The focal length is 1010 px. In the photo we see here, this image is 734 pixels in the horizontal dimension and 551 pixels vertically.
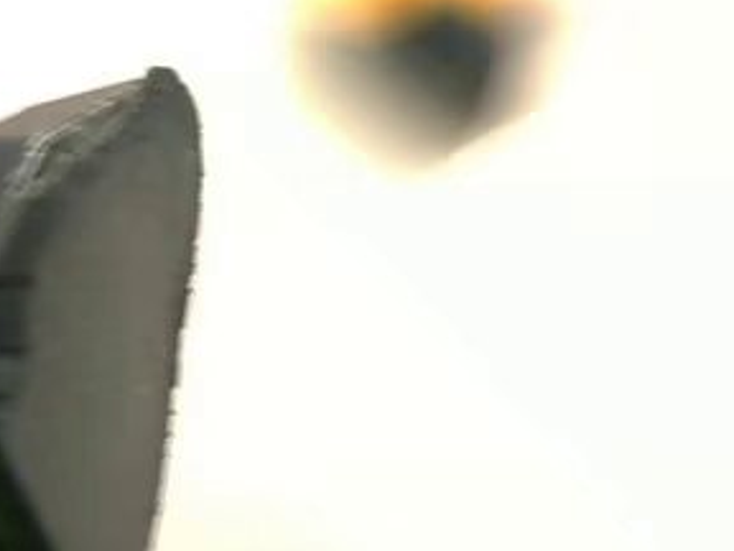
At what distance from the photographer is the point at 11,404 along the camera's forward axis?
6.1 centimetres

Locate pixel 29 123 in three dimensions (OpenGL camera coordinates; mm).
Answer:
(-25, 12, -78)

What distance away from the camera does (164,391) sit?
0.086 meters

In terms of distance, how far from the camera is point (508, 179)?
15.3 cm

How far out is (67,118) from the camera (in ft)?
0.257

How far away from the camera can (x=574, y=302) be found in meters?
0.143

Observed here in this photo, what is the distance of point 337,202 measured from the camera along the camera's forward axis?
0.145m

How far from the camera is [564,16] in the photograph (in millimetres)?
175

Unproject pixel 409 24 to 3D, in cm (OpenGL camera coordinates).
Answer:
(0.7, 4.2, -16.4)

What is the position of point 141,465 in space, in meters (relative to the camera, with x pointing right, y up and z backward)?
(-0.017, -0.014, -0.079)

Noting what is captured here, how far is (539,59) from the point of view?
0.169 meters

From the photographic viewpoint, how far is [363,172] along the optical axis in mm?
149
